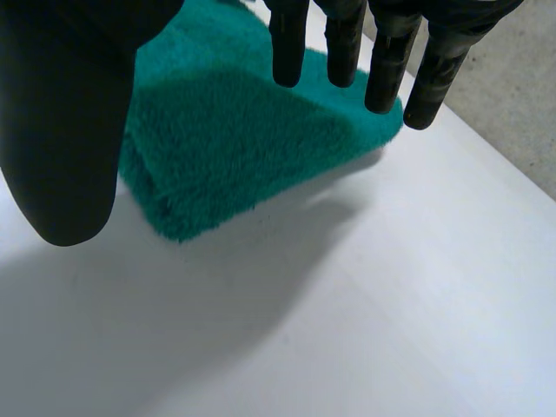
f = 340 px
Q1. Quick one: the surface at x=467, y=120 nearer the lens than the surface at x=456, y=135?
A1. no

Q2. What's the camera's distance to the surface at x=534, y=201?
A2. ~18.9 in

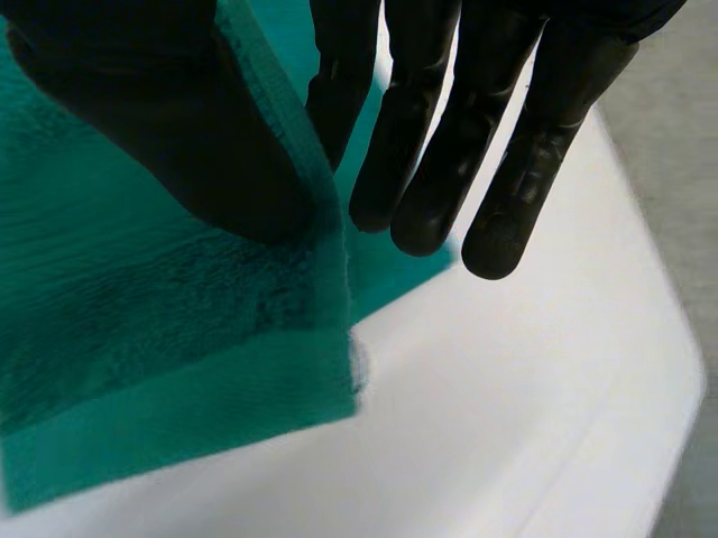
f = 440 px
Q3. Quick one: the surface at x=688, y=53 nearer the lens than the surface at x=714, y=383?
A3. yes

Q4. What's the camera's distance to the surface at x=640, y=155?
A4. ~22.3 in

